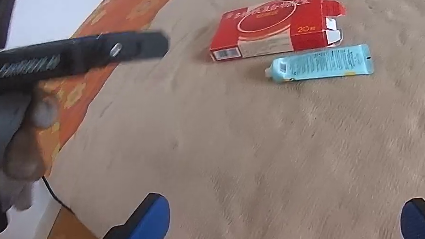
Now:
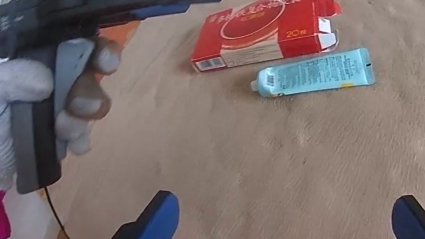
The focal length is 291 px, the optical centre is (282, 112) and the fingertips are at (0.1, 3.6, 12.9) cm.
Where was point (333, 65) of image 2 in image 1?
[338, 57]
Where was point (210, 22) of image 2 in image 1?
[227, 18]
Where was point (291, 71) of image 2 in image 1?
[301, 61]
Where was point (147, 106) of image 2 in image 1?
[163, 91]
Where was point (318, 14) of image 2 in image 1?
[325, 14]
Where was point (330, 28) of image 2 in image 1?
[336, 26]
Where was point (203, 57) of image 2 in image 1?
[221, 47]
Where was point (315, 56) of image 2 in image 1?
[322, 50]
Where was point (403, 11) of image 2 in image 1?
[400, 15]
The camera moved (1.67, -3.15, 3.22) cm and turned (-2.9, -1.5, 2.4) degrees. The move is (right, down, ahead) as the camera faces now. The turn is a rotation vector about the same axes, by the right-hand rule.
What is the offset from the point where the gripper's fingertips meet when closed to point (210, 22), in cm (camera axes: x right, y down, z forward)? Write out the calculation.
Same point in image 1: (227, 18)
Lens distortion: small
With the camera's turn undone = (227, 18) rotated by (2.9, 1.5, -2.4) degrees = (230, 4)
Shift in x = 230 - 210 = 20 px
Pixels from centre = 230 - 282 = -52 px
Depth = (focal length × move right - pixels from centre × move ahead) / shift = (291 × 1.67 - (-52) × 3.22) / 20 = (485.97 - (-167.44)) / 20 = 653.41 / 20 = 32.7 cm
Right of the camera ≈ -8.6 cm
Down from the camera ≈ -10.7 cm
Offset = (right, down, depth) - fingertips = (-8.6, -10.7, 32.7) - (0.1, 3.6, 12.9) = (-8.7, -14.3, 19.8) cm
Between the fingers? no
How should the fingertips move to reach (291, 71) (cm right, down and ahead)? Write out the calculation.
Same point in image 1: (301, 61)
Lens distortion: small
With the camera's turn undone = (301, 61) rotated by (2.9, 1.5, -2.4) degrees = (306, 45)
Shift in y = 45 - 71 = -26 px
Pixels from centre = 45 - 112 = -67 px
Depth = (focal length × move down - pixels from centre × move ahead) / shift = (291 × (-3.15) - (-67) × 3.22) / (-26) = (-916.65 - (-215.74)) / (-26) = -700.91 / (-26) = 27.0 cm
Right of the camera = (x - centre x) × depth / focal length = (291 - 282) × 27.0 / 291 = 0.8 cm
Down from the camera = (y - centre y) × depth / focal length = (71 - 112) × 27.0 / 291 = -3.8 cm
Offset = (right, down, depth) - fingertips = (0.8, -3.8, 27.0) - (0.1, 3.6, 12.9) = (0.7, -7.4, 14.1) cm
Between the fingers? no
